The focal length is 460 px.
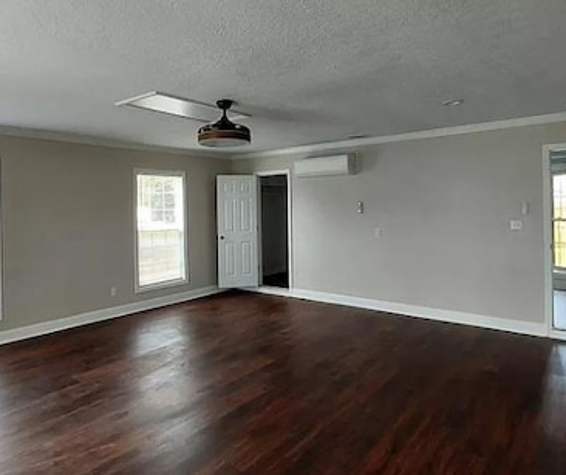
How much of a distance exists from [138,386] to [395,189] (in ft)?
13.4

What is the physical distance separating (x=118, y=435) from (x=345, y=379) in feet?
5.96

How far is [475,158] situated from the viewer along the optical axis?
5.48 metres

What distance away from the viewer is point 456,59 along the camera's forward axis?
316 centimetres

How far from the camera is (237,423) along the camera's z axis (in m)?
2.95

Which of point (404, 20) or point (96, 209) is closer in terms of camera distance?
point (404, 20)

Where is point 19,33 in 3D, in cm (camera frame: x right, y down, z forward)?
(-144, -110, 252)

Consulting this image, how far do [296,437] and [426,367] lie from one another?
1734 millimetres

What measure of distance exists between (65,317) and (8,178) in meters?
1.75

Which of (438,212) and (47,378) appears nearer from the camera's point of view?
(47,378)

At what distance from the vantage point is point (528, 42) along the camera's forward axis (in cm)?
288

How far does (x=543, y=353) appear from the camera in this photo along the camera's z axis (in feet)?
14.4

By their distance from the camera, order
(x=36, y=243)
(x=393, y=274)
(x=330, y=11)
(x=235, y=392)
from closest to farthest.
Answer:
1. (x=330, y=11)
2. (x=235, y=392)
3. (x=36, y=243)
4. (x=393, y=274)

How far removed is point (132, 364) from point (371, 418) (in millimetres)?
2288

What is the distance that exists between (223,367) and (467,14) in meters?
3.15

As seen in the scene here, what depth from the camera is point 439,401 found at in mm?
3304

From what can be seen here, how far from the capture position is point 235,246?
25.0 feet

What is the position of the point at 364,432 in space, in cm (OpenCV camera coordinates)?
(51, 122, 283)

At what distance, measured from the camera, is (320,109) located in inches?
178

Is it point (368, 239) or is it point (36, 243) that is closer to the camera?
point (36, 243)

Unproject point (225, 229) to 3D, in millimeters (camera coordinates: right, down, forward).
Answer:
(-963, -112, 7549)

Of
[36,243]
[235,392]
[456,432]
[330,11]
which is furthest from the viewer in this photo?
[36,243]

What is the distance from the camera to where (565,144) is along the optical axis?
16.0ft
